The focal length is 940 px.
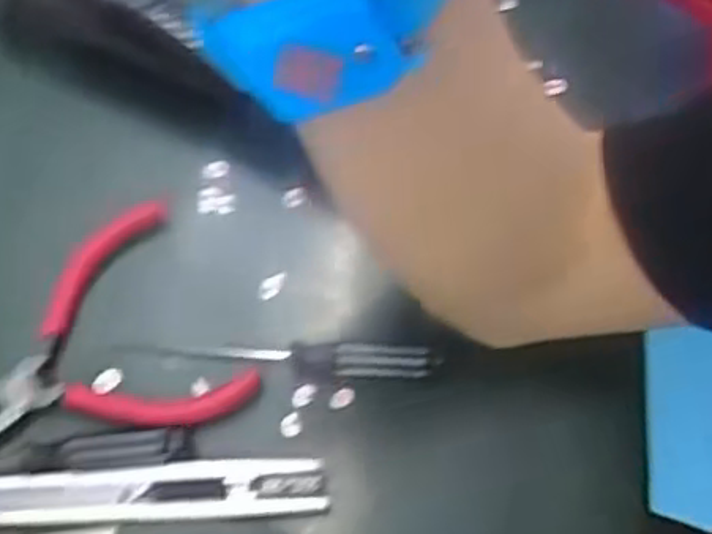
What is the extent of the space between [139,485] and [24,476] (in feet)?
0.138

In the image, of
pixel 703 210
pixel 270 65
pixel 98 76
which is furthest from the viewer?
pixel 98 76

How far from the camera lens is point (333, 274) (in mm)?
375

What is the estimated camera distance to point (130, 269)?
37.5 centimetres

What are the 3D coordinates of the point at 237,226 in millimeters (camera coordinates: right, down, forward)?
(-48, -16, 384)

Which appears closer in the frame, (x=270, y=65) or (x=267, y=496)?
(x=270, y=65)

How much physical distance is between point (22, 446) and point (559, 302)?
198mm

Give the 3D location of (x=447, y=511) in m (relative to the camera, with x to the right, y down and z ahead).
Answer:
(0.036, 0.095, 0.367)

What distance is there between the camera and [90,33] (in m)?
0.392

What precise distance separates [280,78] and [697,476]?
41.7 centimetres

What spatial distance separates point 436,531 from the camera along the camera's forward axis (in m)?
0.365

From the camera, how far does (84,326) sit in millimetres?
366

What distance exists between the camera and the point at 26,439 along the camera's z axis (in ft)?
1.126

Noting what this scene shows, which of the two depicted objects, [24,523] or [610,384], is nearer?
[24,523]

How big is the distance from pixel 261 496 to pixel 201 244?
106 mm

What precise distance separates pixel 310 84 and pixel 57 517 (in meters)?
0.203

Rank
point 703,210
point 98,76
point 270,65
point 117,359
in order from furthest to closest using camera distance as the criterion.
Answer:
point 98,76 → point 117,359 → point 703,210 → point 270,65

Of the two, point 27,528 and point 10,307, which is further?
point 10,307

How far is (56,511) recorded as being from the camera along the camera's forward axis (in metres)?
0.333

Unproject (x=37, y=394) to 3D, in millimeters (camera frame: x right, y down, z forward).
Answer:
(-118, 47, 348)

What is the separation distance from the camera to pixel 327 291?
0.371 meters

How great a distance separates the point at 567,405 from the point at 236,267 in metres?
0.141

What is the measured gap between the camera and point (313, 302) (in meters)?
0.369
